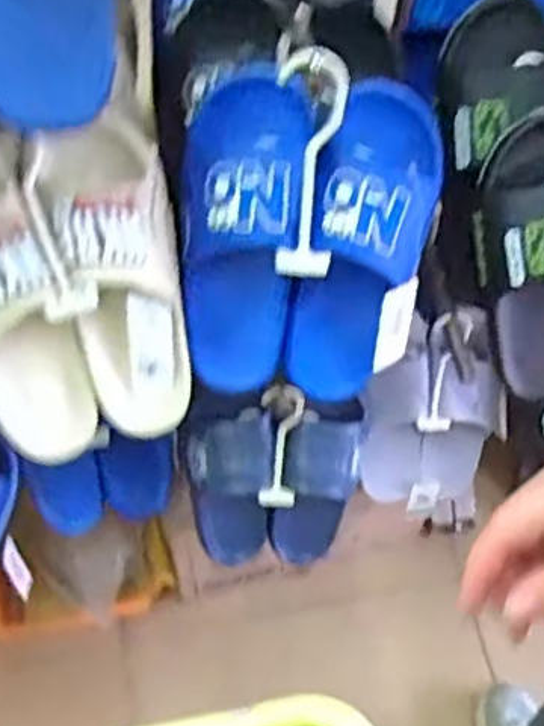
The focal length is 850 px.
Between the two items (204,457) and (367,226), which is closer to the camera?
(367,226)

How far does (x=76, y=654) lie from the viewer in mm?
1452

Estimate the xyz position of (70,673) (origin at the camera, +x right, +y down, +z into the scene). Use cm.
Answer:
(-36.4, 55.6, 145.6)

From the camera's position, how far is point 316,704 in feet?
1.990

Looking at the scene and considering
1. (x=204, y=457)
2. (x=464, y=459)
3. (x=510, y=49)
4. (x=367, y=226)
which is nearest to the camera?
(x=367, y=226)

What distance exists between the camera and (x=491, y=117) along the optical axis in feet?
2.612

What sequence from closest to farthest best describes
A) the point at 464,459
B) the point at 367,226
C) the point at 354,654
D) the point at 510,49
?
the point at 367,226 < the point at 510,49 < the point at 464,459 < the point at 354,654

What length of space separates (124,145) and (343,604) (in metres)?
0.902

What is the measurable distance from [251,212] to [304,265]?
5.9cm

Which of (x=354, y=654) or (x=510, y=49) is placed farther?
(x=354, y=654)

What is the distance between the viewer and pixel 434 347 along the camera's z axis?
104.2cm

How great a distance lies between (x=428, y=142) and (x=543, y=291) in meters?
0.163

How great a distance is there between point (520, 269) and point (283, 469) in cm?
36.1

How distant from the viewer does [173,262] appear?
2.408ft

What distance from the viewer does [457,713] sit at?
1.342 meters

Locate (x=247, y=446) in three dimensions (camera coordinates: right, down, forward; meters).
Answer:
(-0.029, 0.100, 0.990)

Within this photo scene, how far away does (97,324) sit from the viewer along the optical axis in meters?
0.736

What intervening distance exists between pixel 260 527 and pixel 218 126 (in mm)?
497

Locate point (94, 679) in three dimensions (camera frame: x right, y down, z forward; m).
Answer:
(-0.322, 0.570, 1.461)

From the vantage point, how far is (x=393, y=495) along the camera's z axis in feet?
3.658

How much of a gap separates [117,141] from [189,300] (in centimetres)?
14.0

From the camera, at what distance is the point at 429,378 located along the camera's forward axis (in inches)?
41.06
